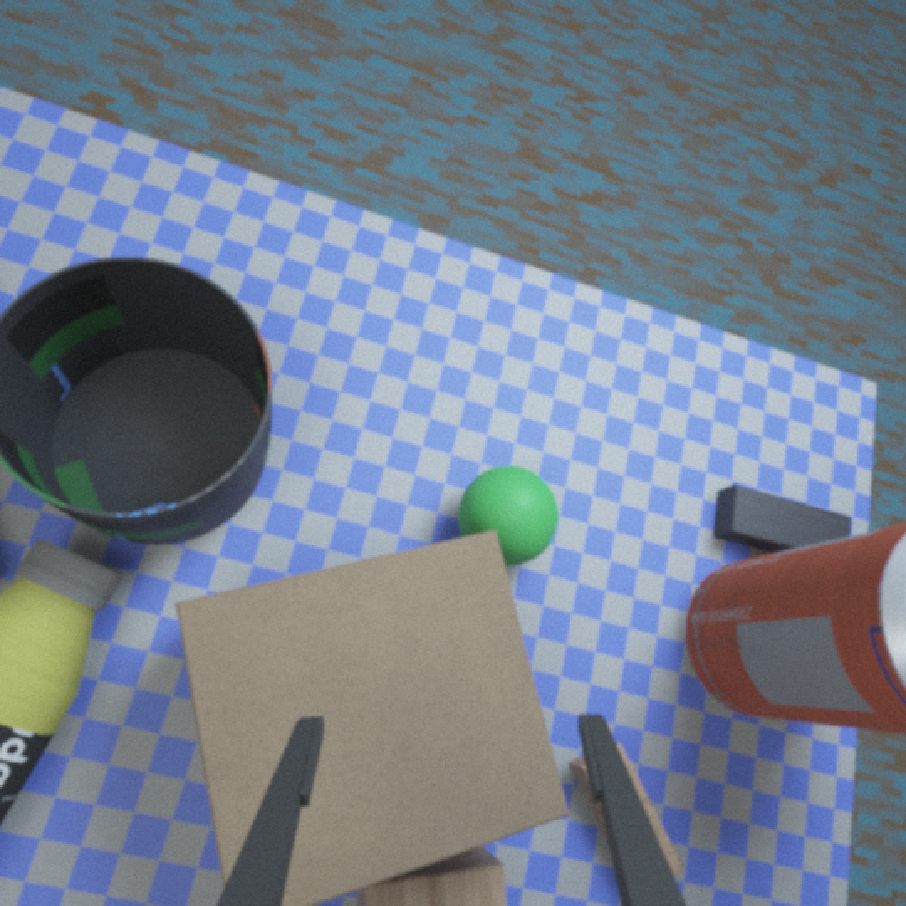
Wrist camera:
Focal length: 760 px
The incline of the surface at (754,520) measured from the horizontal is 0 degrees.
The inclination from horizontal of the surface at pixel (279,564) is 0 degrees.
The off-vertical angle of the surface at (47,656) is 49 degrees.
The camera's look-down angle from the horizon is 70 degrees.
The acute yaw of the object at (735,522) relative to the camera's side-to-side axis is 12 degrees.
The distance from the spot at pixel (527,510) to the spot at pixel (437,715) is 9 cm.
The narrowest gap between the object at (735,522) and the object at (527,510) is 8 cm.
